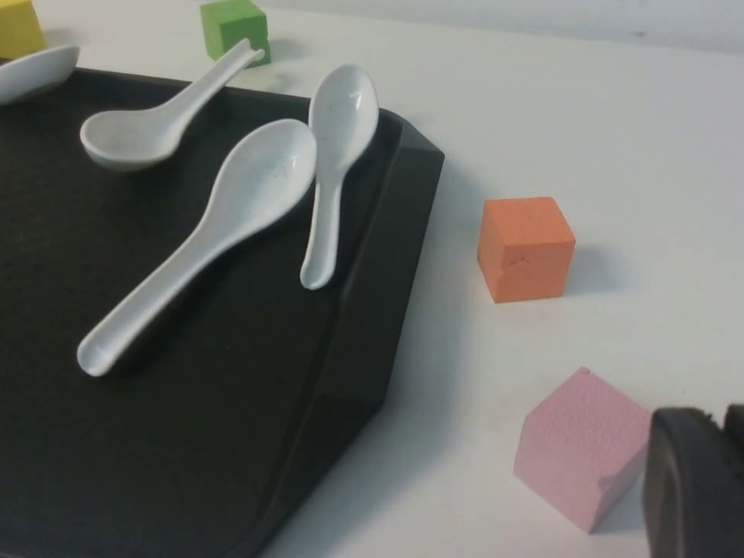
In reality, the small pink block at (585, 431) is 3.9 centimetres wide.
The segment joining the tray at (154, 462) and the small pink block at (585, 431) has a length of 14.1 centimetres.
The small pink block at (585, 431) appears at a camera distance of 21.7 centimetres.
